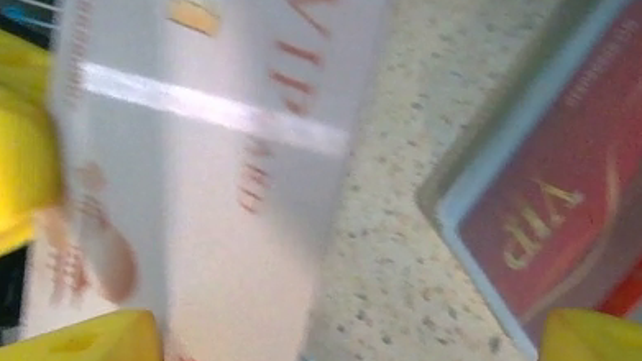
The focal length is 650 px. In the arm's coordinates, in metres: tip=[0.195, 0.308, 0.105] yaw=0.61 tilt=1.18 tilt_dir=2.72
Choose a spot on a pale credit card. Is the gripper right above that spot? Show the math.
Pale credit card: pixel (220, 146)
Going straight down, the gripper lands at: (348, 342)
Gap right in the image ≈ 0.006 m, after correcting for the viewing angle (in raw pixels, the point is left of the landing spot)
Gap up in the image ≈ 0.023 m
Image right, in the arm's axes = (cos(yaw), sin(yaw)) = (cos(0.61), sin(0.61)) = (0.820, 0.573)
Image up, in the arm's axes = (-sin(yaw), cos(yaw)) = (-0.573, 0.820)
Move = gap right * image right + gap up * image up = 0.006 * (0.820, 0.573) + 0.023 * (-0.573, 0.820) = (-0.008, 0.022) m
Target = tip + move = (0.195, 0.308) + (-0.008, 0.022) = (0.187, 0.330) m
Distance to move = sqrt((-0.008)^2 + 0.022^2) = 0.023 m
Lined up (within 0.02 m)? 0.023 >= 0.02, so no
